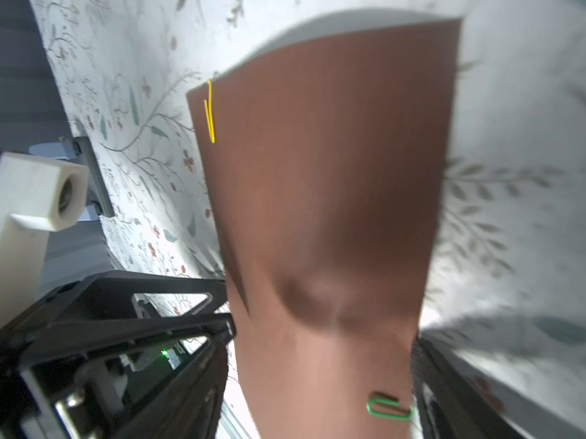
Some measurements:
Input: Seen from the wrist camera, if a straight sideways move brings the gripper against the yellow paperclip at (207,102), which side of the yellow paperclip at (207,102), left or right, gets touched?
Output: Right
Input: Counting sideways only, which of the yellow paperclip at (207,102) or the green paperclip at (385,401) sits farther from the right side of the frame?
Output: The yellow paperclip
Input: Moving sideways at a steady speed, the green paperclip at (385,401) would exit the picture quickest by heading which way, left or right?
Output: Right
